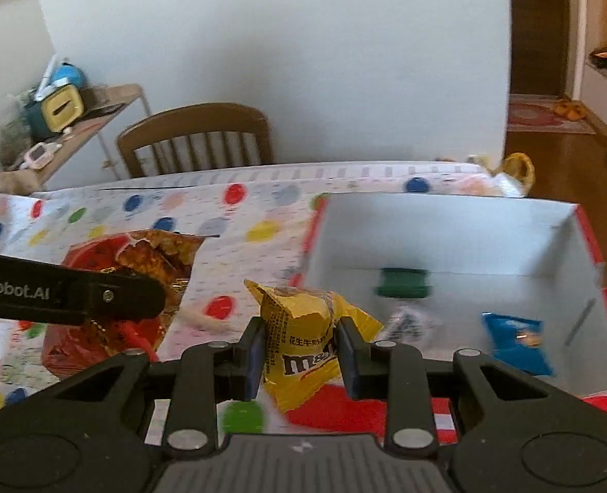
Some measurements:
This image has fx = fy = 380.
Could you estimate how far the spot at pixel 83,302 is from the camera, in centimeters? Its depth is about 12.9cm.
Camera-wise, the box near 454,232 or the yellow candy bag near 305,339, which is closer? The yellow candy bag is closer to the camera.
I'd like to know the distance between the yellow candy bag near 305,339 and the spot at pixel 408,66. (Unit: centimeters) It comes to 117.9cm.
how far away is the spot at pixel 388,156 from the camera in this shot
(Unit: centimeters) That's 131.9cm.
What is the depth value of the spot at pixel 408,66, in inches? 42.9in.
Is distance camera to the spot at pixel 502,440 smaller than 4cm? No
